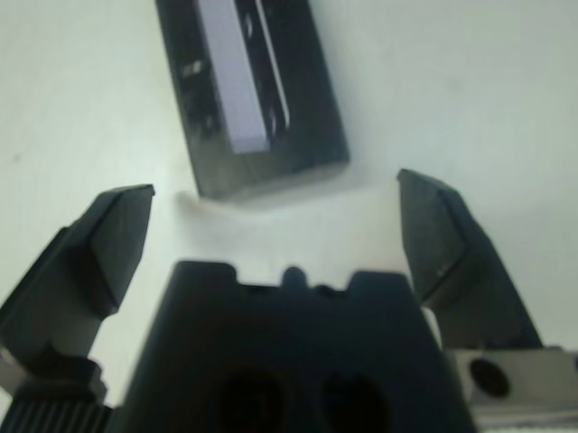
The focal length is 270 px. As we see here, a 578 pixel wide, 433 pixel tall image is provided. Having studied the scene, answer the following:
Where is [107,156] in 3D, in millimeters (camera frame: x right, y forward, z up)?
(-75, 121, 28)

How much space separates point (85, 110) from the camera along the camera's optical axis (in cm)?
12.1

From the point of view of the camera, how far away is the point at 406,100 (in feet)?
0.34

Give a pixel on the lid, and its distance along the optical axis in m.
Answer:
[243,82], 0.093 m

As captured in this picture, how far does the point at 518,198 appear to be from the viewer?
0.10 meters

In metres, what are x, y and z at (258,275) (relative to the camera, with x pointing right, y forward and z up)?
(-0.006, 0.114, -0.025)

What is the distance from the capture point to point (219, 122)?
9.5 cm

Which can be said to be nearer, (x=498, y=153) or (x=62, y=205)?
(x=498, y=153)

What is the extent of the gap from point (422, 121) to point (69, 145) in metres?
0.15

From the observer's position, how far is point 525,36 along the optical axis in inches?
3.79

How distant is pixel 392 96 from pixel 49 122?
153mm

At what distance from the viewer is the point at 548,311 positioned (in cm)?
9.9

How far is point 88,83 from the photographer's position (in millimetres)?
121

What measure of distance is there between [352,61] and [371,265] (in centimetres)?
8.2

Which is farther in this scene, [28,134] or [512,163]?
[28,134]

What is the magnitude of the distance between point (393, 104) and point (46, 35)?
0.16 metres

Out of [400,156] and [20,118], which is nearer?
[400,156]

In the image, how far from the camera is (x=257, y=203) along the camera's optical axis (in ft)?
0.37
